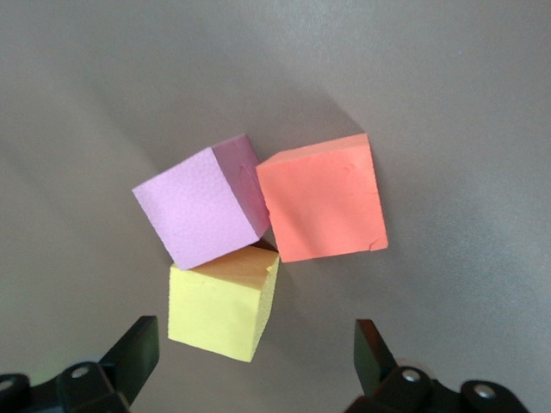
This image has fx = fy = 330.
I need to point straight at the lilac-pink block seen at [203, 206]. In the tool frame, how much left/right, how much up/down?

Left 3.3 cm and up 6.2 cm.

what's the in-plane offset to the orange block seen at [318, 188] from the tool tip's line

Right 3.2 cm and up 7.2 cm.

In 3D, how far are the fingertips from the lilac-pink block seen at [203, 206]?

7.9 cm.

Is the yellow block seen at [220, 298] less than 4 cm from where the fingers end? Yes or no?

No.

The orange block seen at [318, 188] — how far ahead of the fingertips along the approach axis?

2.4 cm.

